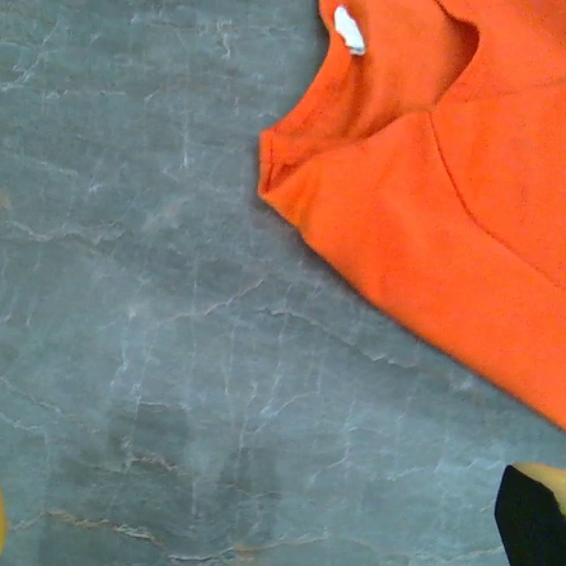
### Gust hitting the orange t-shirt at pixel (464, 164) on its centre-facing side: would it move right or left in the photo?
Right

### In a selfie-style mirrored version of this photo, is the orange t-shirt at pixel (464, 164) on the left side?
Yes

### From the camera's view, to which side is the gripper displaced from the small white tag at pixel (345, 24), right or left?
Left

